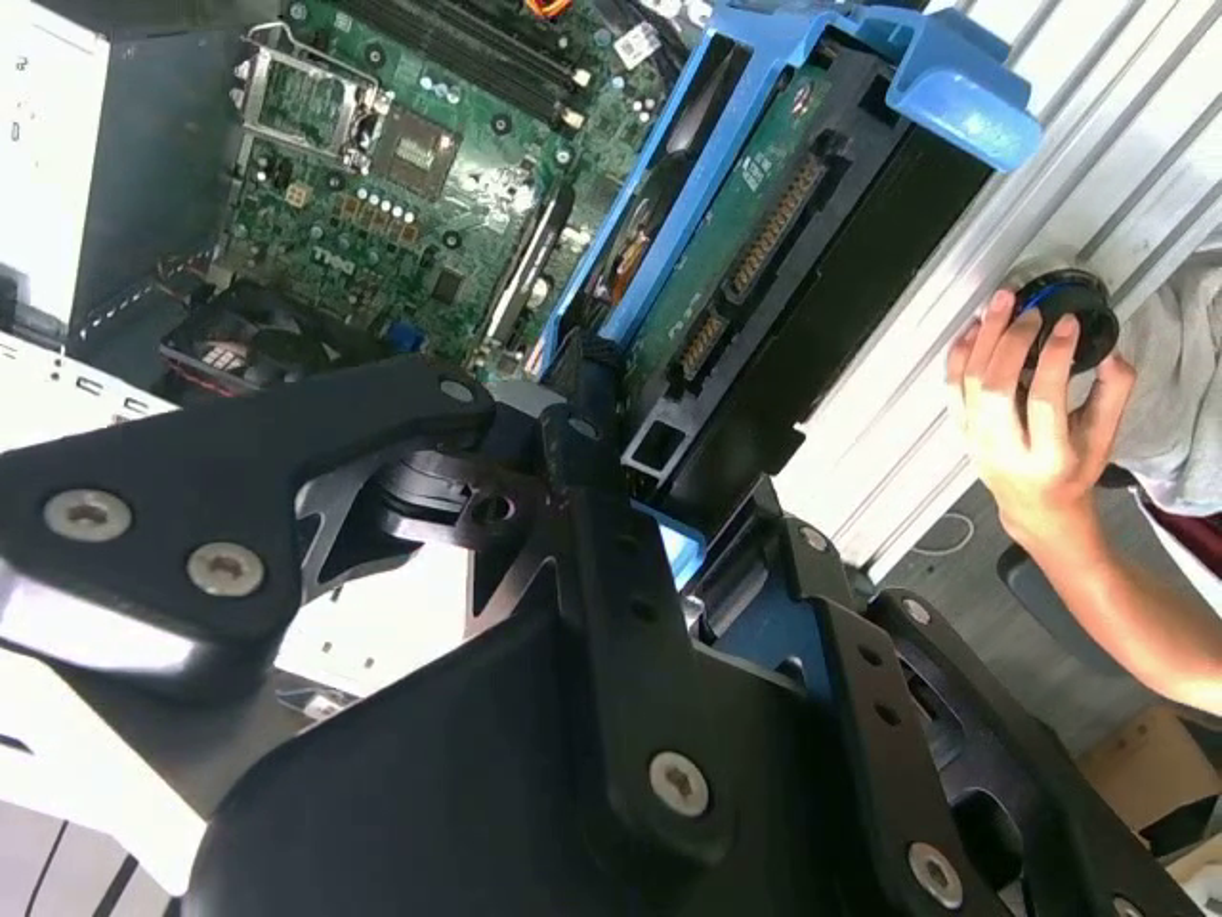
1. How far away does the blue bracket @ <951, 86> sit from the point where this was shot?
approx. 9.3 cm
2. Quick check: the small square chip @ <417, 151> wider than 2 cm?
yes
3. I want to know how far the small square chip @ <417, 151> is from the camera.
approx. 43.2 cm
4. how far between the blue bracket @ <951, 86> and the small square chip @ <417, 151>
approx. 39.2 cm
